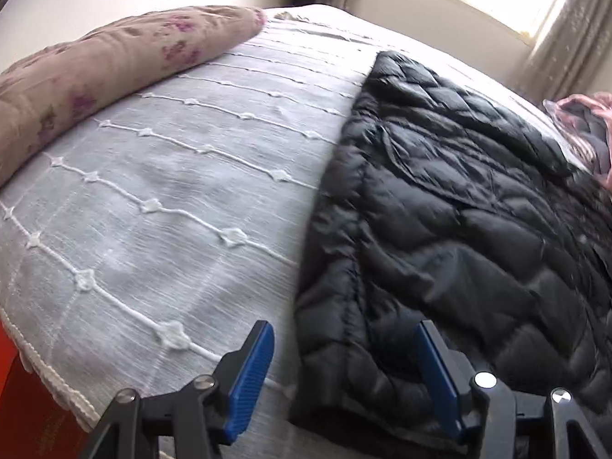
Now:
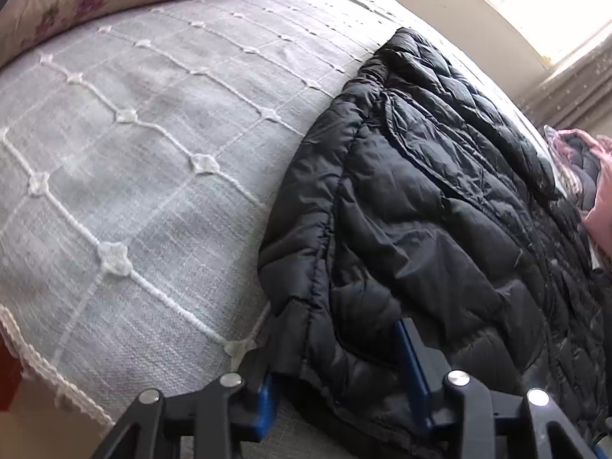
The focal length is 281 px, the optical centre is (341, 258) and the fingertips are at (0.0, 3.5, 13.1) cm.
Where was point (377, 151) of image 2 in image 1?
[385, 188]
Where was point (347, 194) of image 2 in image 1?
[366, 236]
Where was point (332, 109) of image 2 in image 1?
[336, 158]
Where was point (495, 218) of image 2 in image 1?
[511, 217]
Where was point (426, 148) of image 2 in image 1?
[430, 169]
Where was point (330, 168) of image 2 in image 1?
[345, 215]
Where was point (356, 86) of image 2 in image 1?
[352, 127]
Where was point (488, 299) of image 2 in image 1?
[519, 298]
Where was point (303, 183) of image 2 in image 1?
[324, 234]
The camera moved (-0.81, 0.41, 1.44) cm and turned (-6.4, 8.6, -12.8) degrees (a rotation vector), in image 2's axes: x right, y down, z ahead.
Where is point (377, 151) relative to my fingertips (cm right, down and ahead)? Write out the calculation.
In image 1: (385, 188)
Lens distortion: small
Without the rotation = (385, 188) rotated by (6.4, -8.6, 12.8) degrees = (362, 162)
Parallax in x = 362 - 377 = -15 px
Pixels from centre = 362 - 341 = 21 px
Depth = (focal length * move right - pixels from centre * move ahead) / parallax = (281 * (-0.81) - 21 * 1.44) / (-15) = (-227.61 - 30.24) / (-15) = -257.85 / (-15) = 17.2 cm
Right of the camera ≈ 2.3 cm
Down from the camera ≈ -6.9 cm
Offset = (right, down, depth) - fingertips = (2.3, -6.9, 17.2) - (0.0, 3.5, 13.1) = (2.3, -10.4, 4.1) cm
Between the fingers? no
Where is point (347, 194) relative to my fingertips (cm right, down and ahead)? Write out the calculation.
In image 1: (366, 236)
Lens distortion: small
Without the rotation = (366, 236) rotated by (6.4, -8.6, 12.8) degrees = (332, 206)
Parallax in x = 332 - 347 = -15 px
Pixels from centre = 332 - 341 = -9 px
Depth = (focal length * move right - pixels from centre * move ahead) / parallax = (281 * (-0.81) - (-9) * 1.44) / (-15) = (-227.61 - (-12.96)) / (-15) = -214.65 / (-15) = 14.3 cm
Right of the camera = (x - centre x) * depth / focal length = (347 - 341) * 14.3 / 281 = 0.3 cm
Down from the camera = (y - centre y) * depth / focal length = (194 - 258) * 14.3 / 281 = -3.3 cm
Offset = (right, down, depth) - fingertips = (0.3, -3.3, 14.3) - (0.0, 3.5, 13.1) = (0.3, -6.8, 1.2) cm
Between the fingers? no
